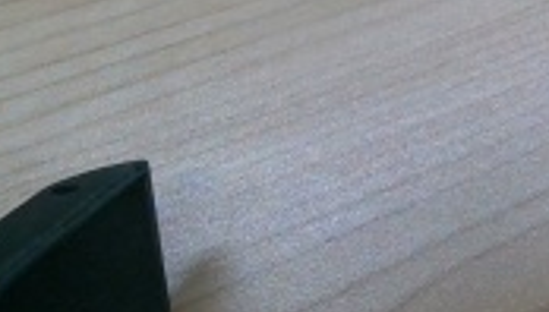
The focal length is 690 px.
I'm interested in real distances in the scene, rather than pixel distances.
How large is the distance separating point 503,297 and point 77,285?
0.178ft

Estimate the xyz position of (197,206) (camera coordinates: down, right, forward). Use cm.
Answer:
(0.8, -1.1, 10.8)

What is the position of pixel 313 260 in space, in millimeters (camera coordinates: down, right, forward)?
(15, 6, 101)

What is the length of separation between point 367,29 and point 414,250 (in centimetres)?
4.0

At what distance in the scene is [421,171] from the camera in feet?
0.338

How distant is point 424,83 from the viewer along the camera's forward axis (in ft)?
0.360

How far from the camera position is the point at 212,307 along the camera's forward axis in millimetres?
101

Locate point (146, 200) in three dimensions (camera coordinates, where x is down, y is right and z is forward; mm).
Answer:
(5, -15, 88)

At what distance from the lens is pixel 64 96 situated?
4.79 inches

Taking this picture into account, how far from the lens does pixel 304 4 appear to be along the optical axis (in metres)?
0.121

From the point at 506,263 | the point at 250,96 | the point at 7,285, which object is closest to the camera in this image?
the point at 7,285

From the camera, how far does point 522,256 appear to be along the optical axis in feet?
0.309

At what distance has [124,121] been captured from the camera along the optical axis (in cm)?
11.7

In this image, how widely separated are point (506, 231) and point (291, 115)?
0.127 feet

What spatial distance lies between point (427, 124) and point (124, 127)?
0.048m

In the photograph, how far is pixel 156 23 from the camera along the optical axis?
0.125 meters

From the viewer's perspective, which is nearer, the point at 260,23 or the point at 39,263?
the point at 39,263

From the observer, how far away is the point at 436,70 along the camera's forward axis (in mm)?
110

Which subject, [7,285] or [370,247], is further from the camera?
[370,247]

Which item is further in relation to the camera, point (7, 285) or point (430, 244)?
point (430, 244)

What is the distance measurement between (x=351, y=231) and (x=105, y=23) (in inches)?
2.29

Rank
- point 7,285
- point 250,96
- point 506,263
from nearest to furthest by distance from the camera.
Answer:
point 7,285, point 506,263, point 250,96
